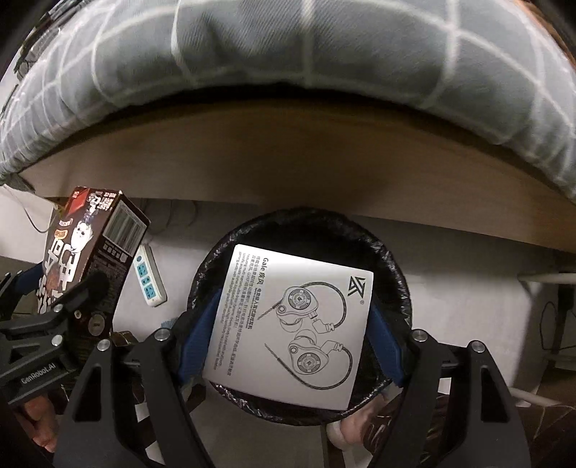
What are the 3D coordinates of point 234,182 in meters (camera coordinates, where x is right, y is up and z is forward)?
(-0.058, 0.052, 0.211)

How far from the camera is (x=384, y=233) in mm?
505

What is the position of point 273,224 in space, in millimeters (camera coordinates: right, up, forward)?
(-24, 12, 265)

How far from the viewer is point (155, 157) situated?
16.4 cm

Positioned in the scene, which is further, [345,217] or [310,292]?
[345,217]

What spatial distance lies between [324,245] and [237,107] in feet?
0.700

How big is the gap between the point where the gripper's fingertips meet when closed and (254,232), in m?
0.152

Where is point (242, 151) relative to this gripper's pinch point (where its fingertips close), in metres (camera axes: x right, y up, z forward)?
(-0.038, 0.098, 0.024)

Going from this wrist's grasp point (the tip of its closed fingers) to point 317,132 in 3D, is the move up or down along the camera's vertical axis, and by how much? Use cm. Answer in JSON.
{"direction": "up", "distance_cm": 9.7}

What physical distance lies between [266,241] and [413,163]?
19.8cm

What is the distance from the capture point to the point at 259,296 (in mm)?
98

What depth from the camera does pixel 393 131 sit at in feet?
0.348

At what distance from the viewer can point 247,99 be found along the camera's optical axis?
0.107 meters

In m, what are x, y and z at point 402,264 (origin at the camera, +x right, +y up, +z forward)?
(0.261, -0.070, 0.484)

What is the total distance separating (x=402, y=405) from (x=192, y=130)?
17.6 centimetres

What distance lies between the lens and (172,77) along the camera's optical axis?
6.1 centimetres

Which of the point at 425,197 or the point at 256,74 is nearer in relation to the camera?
the point at 256,74

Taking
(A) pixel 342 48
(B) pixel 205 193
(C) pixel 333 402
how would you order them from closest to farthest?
(A) pixel 342 48, (C) pixel 333 402, (B) pixel 205 193

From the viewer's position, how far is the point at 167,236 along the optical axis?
1.778ft

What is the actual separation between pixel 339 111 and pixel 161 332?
0.133 m

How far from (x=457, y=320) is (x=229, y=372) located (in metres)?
0.604

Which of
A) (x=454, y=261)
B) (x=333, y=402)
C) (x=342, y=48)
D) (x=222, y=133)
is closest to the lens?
(x=342, y=48)

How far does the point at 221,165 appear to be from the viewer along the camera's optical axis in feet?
0.584

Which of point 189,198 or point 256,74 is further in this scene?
point 189,198

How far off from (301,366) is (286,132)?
4.98 inches

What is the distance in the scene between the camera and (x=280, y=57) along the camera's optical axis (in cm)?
5.7

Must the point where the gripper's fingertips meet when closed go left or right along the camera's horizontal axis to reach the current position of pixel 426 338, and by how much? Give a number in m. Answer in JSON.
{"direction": "right", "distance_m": 0.051}
